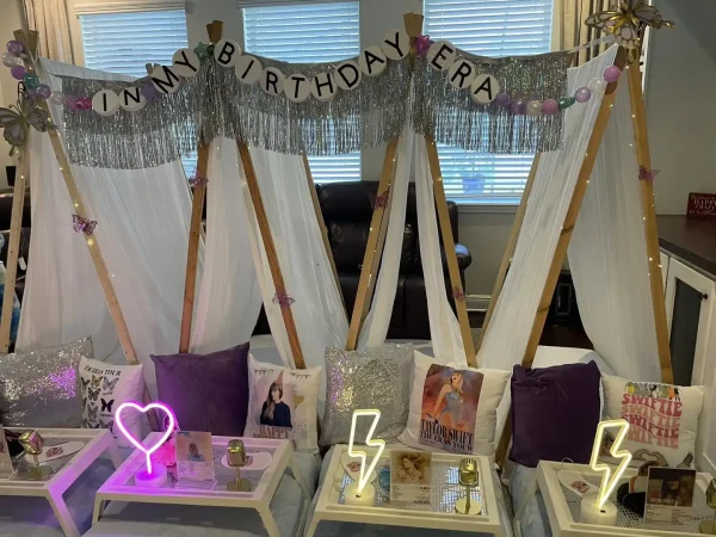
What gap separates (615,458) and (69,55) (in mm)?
4882

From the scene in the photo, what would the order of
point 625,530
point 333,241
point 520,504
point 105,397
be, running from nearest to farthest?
point 625,530 < point 520,504 < point 105,397 < point 333,241

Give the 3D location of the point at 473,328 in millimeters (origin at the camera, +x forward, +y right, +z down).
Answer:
(3783, 798, 418)

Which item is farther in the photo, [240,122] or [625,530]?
[240,122]

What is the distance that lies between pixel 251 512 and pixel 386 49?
1610 millimetres

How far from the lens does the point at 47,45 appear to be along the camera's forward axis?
4492 millimetres

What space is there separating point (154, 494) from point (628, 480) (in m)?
1.46

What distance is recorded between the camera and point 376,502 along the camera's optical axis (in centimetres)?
163

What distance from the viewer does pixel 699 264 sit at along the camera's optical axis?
2.09 metres

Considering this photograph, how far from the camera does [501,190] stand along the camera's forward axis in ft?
14.2

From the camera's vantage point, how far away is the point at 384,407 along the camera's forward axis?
2096 mm

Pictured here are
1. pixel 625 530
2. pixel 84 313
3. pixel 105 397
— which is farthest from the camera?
pixel 84 313

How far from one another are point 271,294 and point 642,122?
4.96ft

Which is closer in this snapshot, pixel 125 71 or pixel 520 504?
pixel 520 504

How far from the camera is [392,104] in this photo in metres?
1.92

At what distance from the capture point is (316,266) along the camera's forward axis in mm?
2525

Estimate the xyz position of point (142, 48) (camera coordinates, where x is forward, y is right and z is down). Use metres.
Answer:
(4.55, -1.80, -1.84)

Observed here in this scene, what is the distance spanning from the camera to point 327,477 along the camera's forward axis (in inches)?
67.4

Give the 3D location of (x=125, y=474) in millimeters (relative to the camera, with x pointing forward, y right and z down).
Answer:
(1768, -752, 667)

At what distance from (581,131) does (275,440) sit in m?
1.56

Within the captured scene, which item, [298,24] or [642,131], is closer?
[642,131]

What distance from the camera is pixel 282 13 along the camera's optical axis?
14.0ft

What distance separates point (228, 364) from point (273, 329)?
228 mm
